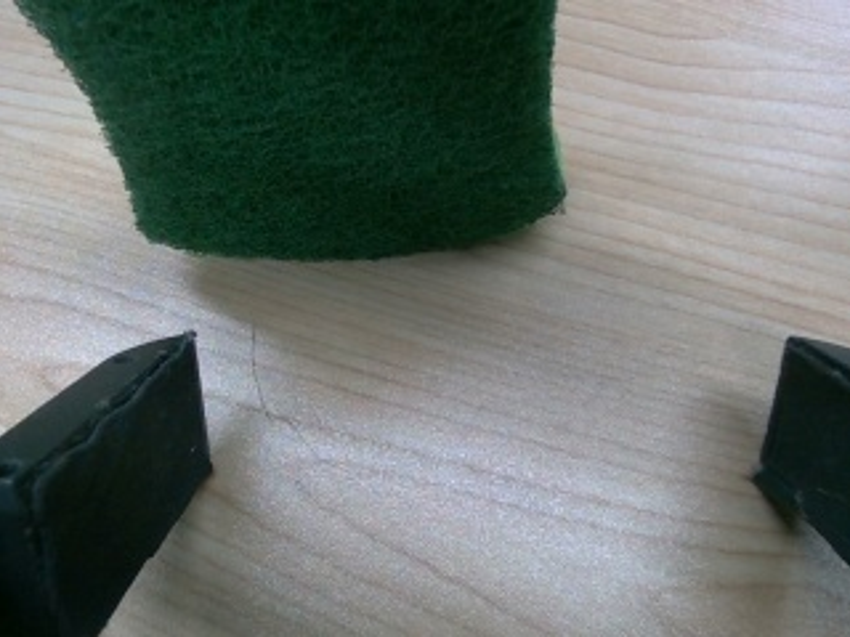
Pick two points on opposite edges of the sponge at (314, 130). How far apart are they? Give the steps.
Actual size ≈ 6.4 cm
Endpoints: (104, 130), (551, 130)
Size in the image = 551 − 104 = 447 px
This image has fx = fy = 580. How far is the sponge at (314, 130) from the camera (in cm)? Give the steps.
Depth = focal length × actual size ÷ size in the image = 580 × 6.4 ÷ 447 = 8.3 cm
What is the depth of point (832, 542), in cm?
7.3
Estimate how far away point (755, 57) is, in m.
0.138
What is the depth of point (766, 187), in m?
0.120
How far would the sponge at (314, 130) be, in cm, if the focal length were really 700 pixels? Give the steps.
Depth = focal length × actual size ÷ size in the image = 700 × 6.4 ÷ 447 = 10.0 cm
